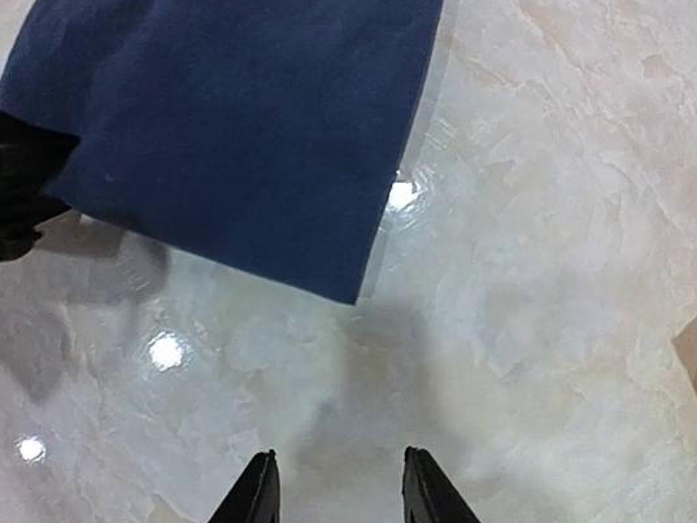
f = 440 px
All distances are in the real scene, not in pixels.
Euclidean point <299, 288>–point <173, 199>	7.1 centimeters
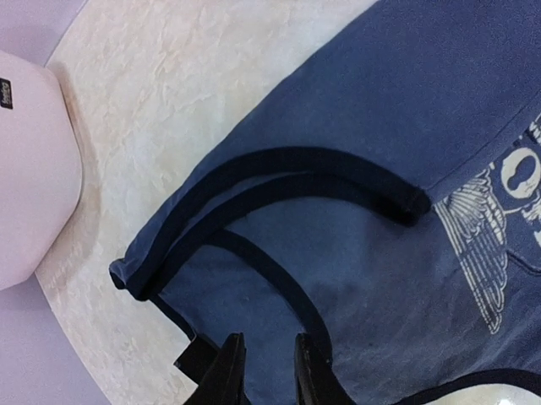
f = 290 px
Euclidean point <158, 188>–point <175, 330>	13.5 centimeters
